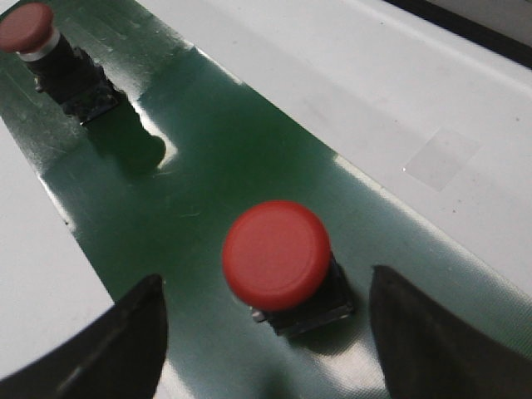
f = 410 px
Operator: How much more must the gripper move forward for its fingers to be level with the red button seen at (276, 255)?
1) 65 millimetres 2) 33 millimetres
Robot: 2
